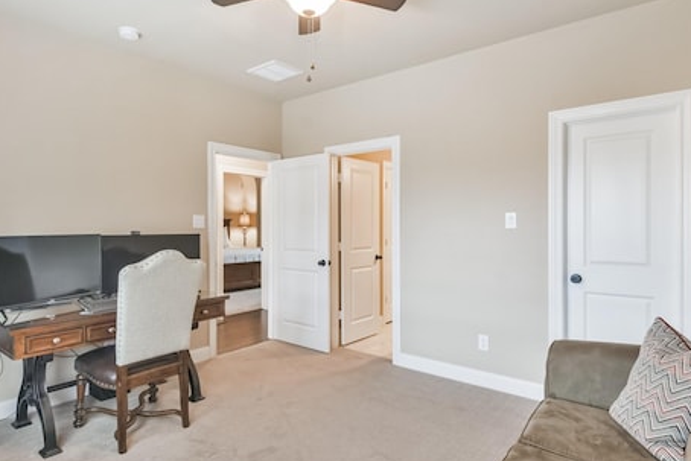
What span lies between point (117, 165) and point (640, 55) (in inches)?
147

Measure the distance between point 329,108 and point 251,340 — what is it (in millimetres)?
2599

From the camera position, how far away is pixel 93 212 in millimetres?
3169

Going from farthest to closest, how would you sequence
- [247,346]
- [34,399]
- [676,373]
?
[247,346] > [34,399] > [676,373]

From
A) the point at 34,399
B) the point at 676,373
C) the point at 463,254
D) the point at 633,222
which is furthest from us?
the point at 463,254

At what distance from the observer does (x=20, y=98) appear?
2.77 metres

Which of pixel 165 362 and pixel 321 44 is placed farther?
pixel 321 44

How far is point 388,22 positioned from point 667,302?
2545 millimetres

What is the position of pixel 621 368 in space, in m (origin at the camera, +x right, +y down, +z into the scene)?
(1.19, 0.60, 2.02)

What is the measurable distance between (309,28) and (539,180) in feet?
6.44

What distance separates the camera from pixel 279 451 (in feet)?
8.00

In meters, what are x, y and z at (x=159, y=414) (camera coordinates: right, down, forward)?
(-1.15, 1.13, 2.62)

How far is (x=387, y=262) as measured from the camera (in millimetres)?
5463

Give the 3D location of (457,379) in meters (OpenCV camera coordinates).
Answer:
(0.89, 1.21, 3.66)

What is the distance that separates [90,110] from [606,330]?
404cm

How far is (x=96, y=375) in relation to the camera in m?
2.48

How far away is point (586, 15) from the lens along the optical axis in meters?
3.00

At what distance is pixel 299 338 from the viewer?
4.55 metres

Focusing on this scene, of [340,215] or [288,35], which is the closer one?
[288,35]

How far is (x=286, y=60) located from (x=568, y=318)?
2929mm

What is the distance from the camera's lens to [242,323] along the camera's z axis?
5.46 metres

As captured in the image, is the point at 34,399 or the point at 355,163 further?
the point at 355,163

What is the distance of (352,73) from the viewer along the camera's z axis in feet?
13.0
